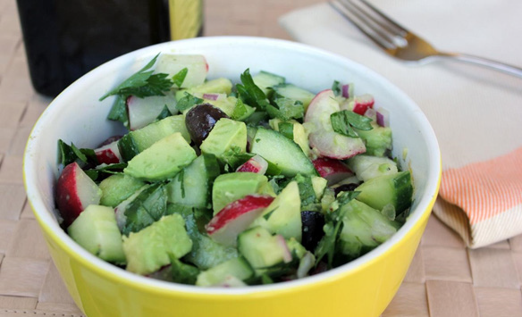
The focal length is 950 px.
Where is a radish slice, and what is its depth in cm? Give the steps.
Position in the image: (236, 218)
Opposite edges: (210, 237), (268, 196)
Span in pixels = √((268 − 210)² + (237 − 196)²) = 71 px
Actual span ≈ 2.8 cm
Distance = focal length × actual span / span in pixels = 950 × 2.8 / 71 = 37.5 cm
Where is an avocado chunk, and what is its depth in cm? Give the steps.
Position in the image: (162, 159)
Opposite edges: (125, 173), (191, 147)
Span in pixels = √((191 − 125)² + (173 − 147)²) = 71 px
Actual span ≈ 2.9 cm
Distance = focal length × actual span / span in pixels = 950 × 2.9 / 71 = 38.8 cm
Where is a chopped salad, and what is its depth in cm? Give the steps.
Position in the image: (232, 177)
Opposite edges: (58, 179), (409, 174)
Span in pixels = √((409 − 58)² + (179 − 174)²) = 351 px
Actual span ≈ 14.6 cm
Distance = focal length × actual span / span in pixels = 950 × 14.6 / 351 = 39.5 cm
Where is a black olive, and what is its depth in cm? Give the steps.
Position in the image: (202, 120)
Opposite edges: (190, 137), (214, 106)
Span in pixels = √((214 − 190)² + (137 − 106)²) = 39 px
Actual span ≈ 1.7 cm
Distance = focal length × actual span / span in pixels = 950 × 1.7 / 39 = 41.4 cm
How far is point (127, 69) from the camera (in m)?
0.453
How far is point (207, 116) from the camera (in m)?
0.407
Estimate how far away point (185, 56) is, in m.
0.460
